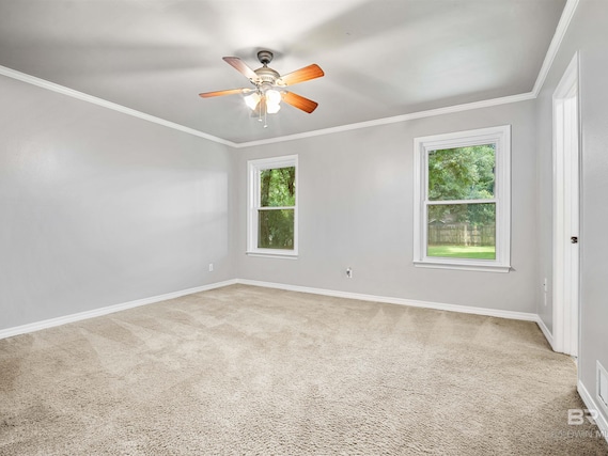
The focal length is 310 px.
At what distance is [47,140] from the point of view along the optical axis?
320cm

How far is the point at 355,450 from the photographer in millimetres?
1479

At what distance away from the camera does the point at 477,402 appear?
6.25 feet

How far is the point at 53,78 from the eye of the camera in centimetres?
308

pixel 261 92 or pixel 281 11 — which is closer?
pixel 281 11

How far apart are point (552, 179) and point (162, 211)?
4.47 m

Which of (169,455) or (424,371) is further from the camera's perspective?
(424,371)

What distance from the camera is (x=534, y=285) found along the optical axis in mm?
3543

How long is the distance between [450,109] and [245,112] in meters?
2.61

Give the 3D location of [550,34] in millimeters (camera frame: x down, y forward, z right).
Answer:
(-1481, 2438, 1887)

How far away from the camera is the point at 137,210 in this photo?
408 cm

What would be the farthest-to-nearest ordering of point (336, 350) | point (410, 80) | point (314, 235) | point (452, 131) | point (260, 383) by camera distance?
point (314, 235) → point (452, 131) → point (410, 80) → point (336, 350) → point (260, 383)

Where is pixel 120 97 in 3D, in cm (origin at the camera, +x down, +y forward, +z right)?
(-151, 358, -214)

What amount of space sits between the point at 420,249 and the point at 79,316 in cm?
419

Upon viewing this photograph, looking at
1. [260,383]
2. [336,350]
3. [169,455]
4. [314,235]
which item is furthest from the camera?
[314,235]

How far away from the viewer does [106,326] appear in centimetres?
325

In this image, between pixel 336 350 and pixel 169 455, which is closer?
pixel 169 455

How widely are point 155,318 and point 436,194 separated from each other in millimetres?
3793

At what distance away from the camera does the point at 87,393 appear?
1950 millimetres

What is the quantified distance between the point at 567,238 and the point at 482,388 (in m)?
1.46

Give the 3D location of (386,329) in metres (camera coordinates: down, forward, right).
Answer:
(1.05, 3.24, 0.84)

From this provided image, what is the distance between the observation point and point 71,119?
339 cm

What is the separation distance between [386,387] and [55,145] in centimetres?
392
